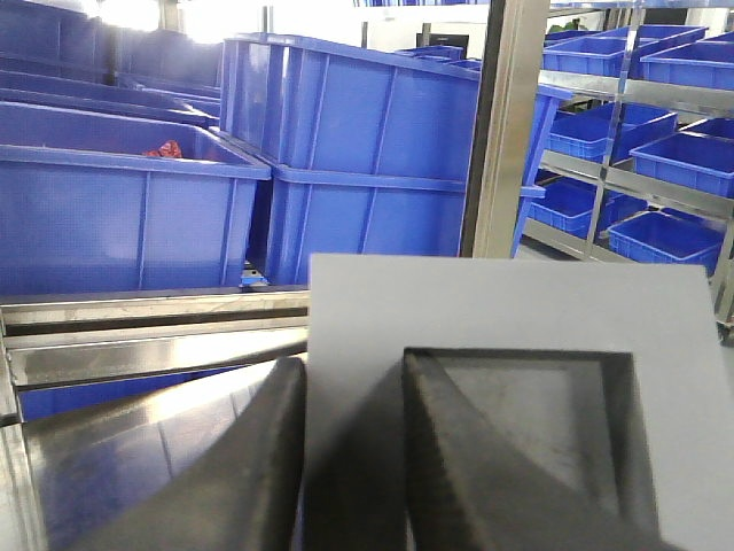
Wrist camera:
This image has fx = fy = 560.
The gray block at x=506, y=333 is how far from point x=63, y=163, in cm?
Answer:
59.7 centimetres
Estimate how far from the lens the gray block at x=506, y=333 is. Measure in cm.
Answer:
12.7 centimetres
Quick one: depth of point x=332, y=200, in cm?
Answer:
76.9 centimetres
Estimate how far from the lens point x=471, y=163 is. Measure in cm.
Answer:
77.0 centimetres
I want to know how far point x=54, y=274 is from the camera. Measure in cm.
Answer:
63.9 centimetres
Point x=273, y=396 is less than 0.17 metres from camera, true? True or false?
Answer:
true
